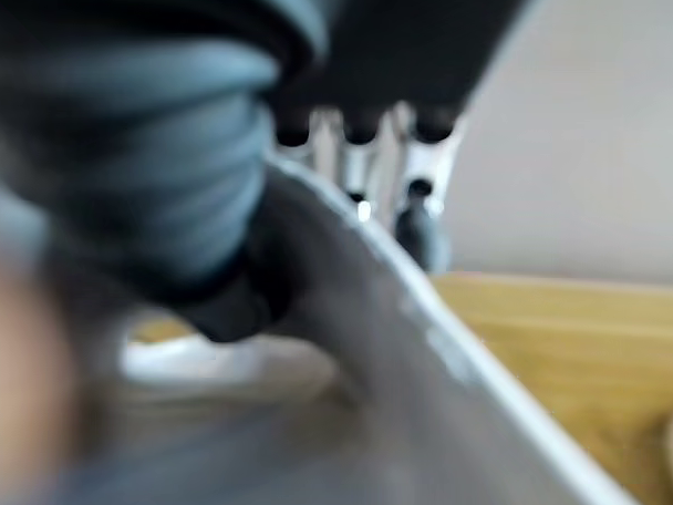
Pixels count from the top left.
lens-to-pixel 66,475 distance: 9.2 cm
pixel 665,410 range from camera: 12.1 cm
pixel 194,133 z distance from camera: 6.2 cm
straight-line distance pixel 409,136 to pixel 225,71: 4.4 cm
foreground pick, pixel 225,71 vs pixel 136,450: pixel 225,71
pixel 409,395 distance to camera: 7.7 cm
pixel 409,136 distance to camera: 8.3 cm
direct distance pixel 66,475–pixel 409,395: 9.8 cm
